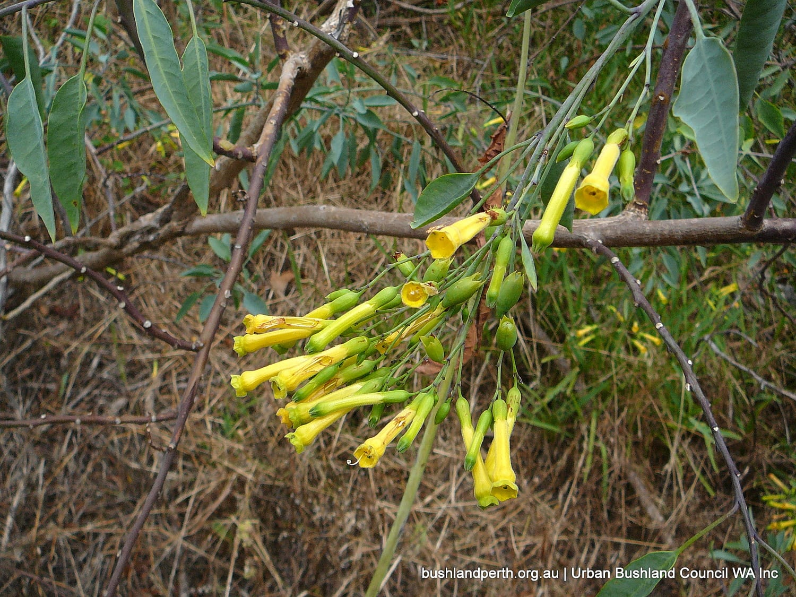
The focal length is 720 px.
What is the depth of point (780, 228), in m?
0.29
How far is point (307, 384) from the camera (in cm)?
25.4
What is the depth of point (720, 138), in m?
0.18
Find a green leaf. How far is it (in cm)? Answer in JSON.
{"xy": [205, 115], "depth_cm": 22.1}
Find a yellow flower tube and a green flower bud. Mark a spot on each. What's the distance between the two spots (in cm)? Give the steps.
Yellow flower tube: pixel (479, 463), depth ~ 26.1 cm
Green flower bud: pixel (499, 269), depth ~ 21.5 cm
Offset in the image plane ~ 6.8 cm
Depth offset = 26.1 - 21.5 = 4.6 cm
Total distance = sqrt(offset in the image plane**2 + depth offset**2) = sqrt(6.8**2 + 4.6**2) = 8.2 cm
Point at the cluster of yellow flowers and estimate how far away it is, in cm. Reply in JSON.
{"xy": [415, 329], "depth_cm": 26.4}
